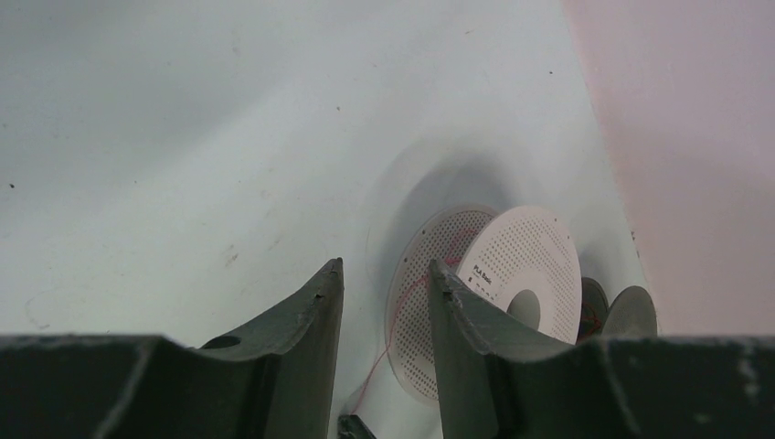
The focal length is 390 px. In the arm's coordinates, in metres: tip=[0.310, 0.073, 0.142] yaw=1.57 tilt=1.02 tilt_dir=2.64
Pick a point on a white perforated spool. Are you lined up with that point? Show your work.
White perforated spool: pixel (442, 240)
Where the gripper would land, going straight down: (260, 245)
Error right in the picture: about 0.167 m
Error up in the picture: about -0.006 m
Picture right, in the arm's axes = (cos(yaw), sin(yaw)) = (cos(1.57), sin(1.57)) = (0.001, 1.000)
Picture up, in the arm's axes = (-sin(yaw), cos(yaw)) = (-1.000, 0.001)
Move = error right * picture right + error up * picture up = 0.167 * (0.001, 1.000) + (-0.006) * (-1.000, 0.001) = (0.006, 0.167) m
Goal = tip + move = (0.310, 0.073) + (0.006, 0.167) = (0.316, 0.240) m
Length of the move = sqrt(0.006^2 + 0.167^2) = 0.167 m
Lined up (within 0.02 m)? 0.167 >= 0.02, so no
